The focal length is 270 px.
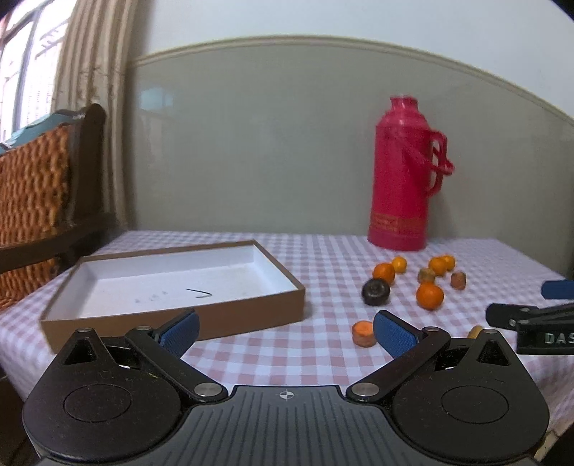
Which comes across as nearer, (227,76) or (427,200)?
(427,200)

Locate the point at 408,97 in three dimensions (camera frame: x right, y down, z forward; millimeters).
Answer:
(285, -352, 512)

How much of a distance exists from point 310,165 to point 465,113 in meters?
0.520

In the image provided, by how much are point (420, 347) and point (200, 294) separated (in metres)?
0.351

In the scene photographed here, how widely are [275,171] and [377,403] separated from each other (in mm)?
684

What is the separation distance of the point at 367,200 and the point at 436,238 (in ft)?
0.816

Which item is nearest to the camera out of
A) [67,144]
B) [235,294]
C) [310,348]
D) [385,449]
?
[385,449]

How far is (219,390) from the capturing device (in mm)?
61

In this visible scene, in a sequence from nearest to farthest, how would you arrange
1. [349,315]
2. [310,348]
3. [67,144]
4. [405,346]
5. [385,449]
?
[385,449] < [405,346] < [310,348] < [349,315] < [67,144]

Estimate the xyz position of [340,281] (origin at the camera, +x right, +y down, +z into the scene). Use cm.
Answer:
(8.9, 5.7, 44.0)

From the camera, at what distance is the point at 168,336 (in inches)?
3.92

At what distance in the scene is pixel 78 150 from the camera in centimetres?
52.2

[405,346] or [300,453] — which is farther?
[405,346]

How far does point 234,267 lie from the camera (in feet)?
1.573

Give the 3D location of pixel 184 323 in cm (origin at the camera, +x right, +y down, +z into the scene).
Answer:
(-4.8, 3.6, 11.7)

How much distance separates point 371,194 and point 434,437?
0.714m

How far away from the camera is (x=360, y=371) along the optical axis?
239mm

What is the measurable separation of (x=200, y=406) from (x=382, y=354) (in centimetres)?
25.4

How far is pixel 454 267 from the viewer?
46.6 cm

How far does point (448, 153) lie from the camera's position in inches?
25.42

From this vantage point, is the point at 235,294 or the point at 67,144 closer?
the point at 235,294

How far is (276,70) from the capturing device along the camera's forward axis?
1.999 feet

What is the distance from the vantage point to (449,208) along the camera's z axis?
0.693 meters
